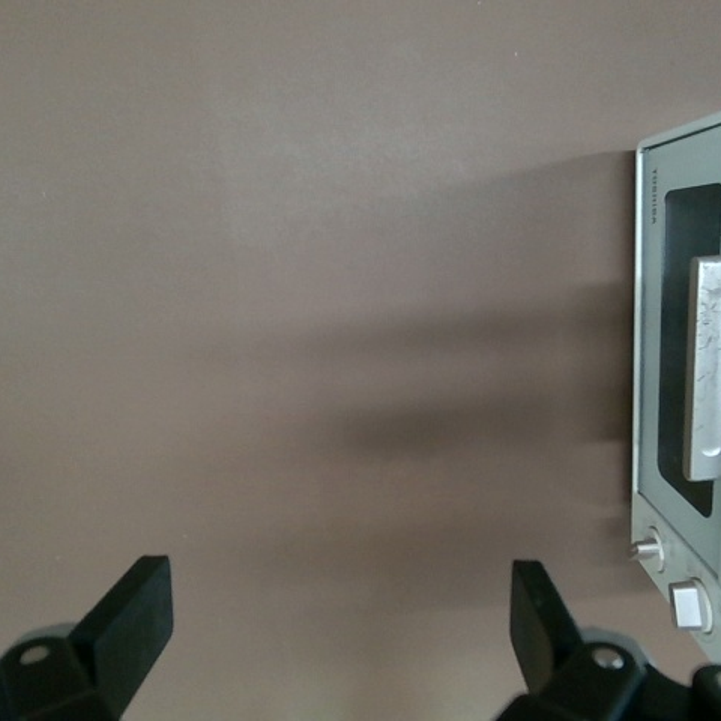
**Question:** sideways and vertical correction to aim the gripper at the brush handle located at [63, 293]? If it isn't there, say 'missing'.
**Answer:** missing

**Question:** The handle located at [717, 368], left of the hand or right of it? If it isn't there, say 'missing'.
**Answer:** Right

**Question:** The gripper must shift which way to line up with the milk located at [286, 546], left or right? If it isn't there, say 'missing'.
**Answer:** missing

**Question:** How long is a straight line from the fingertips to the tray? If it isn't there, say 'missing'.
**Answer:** missing

